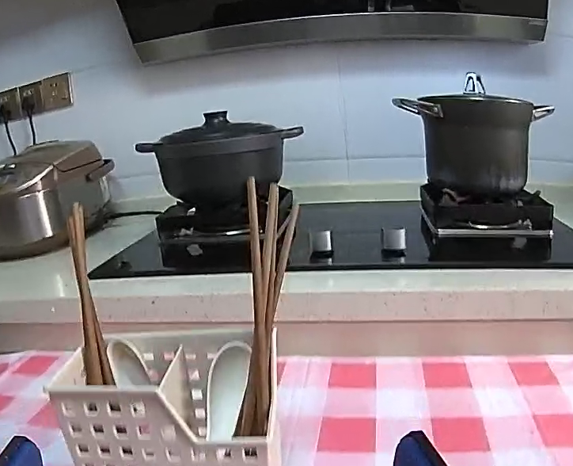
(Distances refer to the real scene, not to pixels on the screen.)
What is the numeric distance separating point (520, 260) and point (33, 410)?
670mm

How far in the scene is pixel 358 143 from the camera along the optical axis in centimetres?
111.8

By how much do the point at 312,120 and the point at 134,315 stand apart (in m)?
0.68

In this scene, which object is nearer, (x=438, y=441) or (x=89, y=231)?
(x=438, y=441)

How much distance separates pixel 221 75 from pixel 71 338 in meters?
0.72

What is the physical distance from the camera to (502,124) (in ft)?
2.35

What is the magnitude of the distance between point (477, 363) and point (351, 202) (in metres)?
0.56

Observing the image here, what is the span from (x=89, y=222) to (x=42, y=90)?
465 millimetres

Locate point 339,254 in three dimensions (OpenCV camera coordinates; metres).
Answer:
(0.076, 0.029, 0.698)

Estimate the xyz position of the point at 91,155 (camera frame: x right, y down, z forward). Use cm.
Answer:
(-42.7, -18.3, 102.3)

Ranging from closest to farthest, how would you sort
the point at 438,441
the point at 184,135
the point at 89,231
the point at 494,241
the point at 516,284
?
the point at 438,441 → the point at 516,284 → the point at 494,241 → the point at 184,135 → the point at 89,231

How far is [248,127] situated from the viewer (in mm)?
819

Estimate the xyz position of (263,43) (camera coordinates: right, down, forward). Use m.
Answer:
(-0.040, -0.409, 1.003)

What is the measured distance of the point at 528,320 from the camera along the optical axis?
1.804ft

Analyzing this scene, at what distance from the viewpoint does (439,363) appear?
56.7 centimetres

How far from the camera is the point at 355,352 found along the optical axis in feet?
1.95

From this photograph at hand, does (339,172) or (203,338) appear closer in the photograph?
(203,338)

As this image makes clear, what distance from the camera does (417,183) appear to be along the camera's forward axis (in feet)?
3.63

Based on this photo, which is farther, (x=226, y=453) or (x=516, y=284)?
(x=516, y=284)

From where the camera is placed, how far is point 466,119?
729 millimetres

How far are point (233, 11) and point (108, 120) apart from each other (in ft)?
1.47

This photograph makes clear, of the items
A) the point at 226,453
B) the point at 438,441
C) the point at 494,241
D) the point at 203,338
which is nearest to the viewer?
the point at 226,453

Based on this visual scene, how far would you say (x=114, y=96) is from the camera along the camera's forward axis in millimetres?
1160
